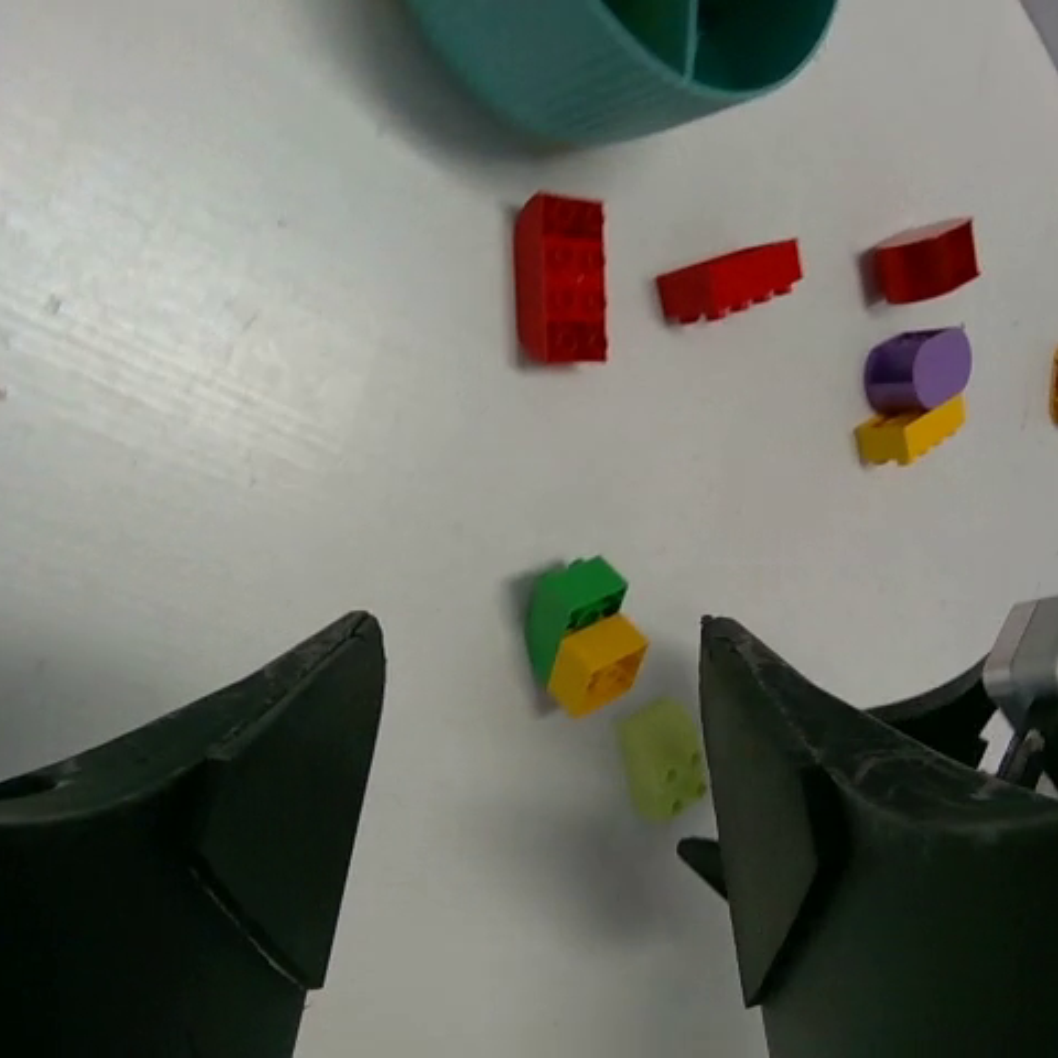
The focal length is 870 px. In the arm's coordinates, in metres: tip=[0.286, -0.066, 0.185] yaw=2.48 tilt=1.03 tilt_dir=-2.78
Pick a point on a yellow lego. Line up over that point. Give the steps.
Yellow lego: pixel (598, 660)
Where the gripper would land: (210, 562)
Gap right in the image ≈ 0.132 m
Gap up in the image ≈ -0.043 m
Image right, in the arm's axes = (cos(yaw), sin(yaw)) = (cos(2.48), sin(2.48)) = (-0.789, 0.614)
Image up, in the arm's axes = (-sin(yaw), cos(yaw)) = (-0.614, -0.789)
Move = gap right × image right + gap up × image up = 0.132 × (-0.789, 0.614) + (-0.043) × (-0.614, -0.789) = (-0.078, 0.115) m
Goal = tip + move = (0.286, -0.066) + (-0.078, 0.115) = (0.208, 0.049) m
Length of the move = √((-0.078)² + 0.115²) = 0.139 m
Already lined up (within 0.02 m)? 0.139 ≥ 0.02, so no
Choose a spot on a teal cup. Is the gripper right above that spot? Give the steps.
Teal cup: pixel (574, 71)
Where the gripper would land: (210, 562)
Gap right in the image ≈ 0.086 m
Gap up in the image ≈ 0.152 m
Image right, in the arm's axes = (cos(yaw), sin(yaw)) = (cos(2.48), sin(2.48)) = (-0.789, 0.614)
Image up, in the arm's axes = (-sin(yaw), cos(yaw)) = (-0.614, -0.789)
Move = gap right × image right + gap up × image up = 0.086 × (-0.789, 0.614) + 0.152 × (-0.614, -0.789) = (-0.161, -0.067) m
Goal = tip + move = (0.286, -0.066) + (-0.161, -0.067) = (0.125, -0.133) m
Length of the move = √((-0.161)² + (-0.067)²) = 0.174 m
Lined up (within 0.02 m)? 0.174 ≥ 0.02, so no
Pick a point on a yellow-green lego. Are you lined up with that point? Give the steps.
Yellow-green lego: pixel (662, 750)
Where the gripper would land: (210, 562)
Gap right in the image ≈ 0.190 m
Gap up in the image ≈ -0.096 m
Image right, in the arm's axes = (cos(yaw), sin(yaw)) = (cos(2.48), sin(2.48)) = (-0.789, 0.614)
Image up, in the arm's axes = (-sin(yaw), cos(yaw)) = (-0.614, -0.789)
Move = gap right × image right + gap up × image up = 0.190 × (-0.789, 0.614) + (-0.096) × (-0.614, -0.789) = (-0.091, 0.192) m
Goal = tip + move = (0.286, -0.066) + (-0.091, 0.192) = (0.195, 0.126) m
Length of the move = √((-0.091)² + 0.192²) = 0.212 m
Lined up (within 0.02 m)? 0.212 ≥ 0.02, so no
